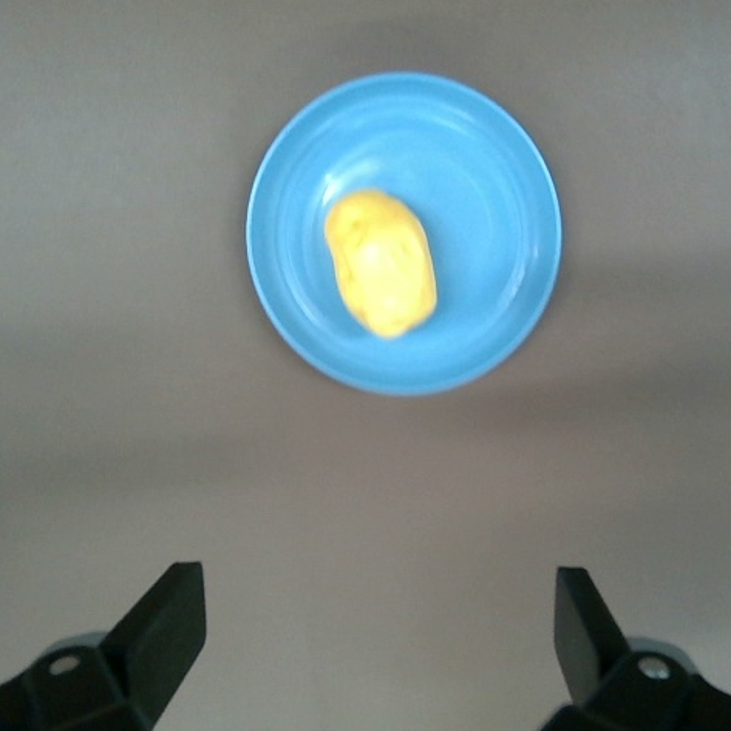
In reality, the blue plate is 19.8 centimetres wide.
